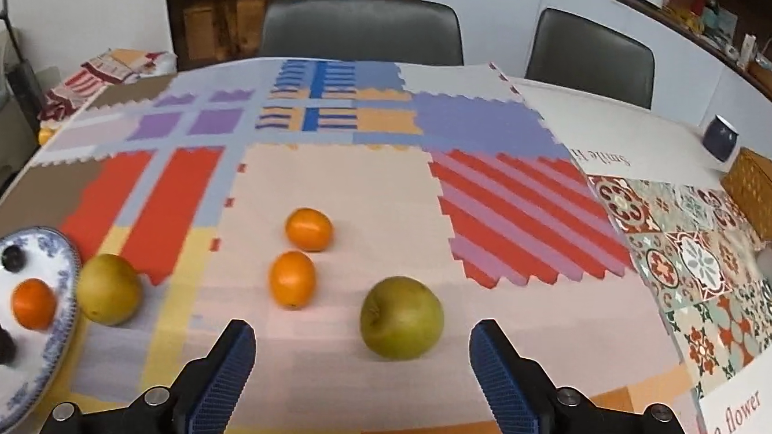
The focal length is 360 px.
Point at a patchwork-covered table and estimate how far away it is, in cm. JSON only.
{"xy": [300, 413], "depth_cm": 17.9}
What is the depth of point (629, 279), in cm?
25.4
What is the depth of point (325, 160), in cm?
34.3
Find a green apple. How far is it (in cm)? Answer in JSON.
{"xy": [402, 317], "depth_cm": 18.1}
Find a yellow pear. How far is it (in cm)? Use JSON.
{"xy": [109, 290], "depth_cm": 18.1}
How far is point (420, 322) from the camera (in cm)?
18.1
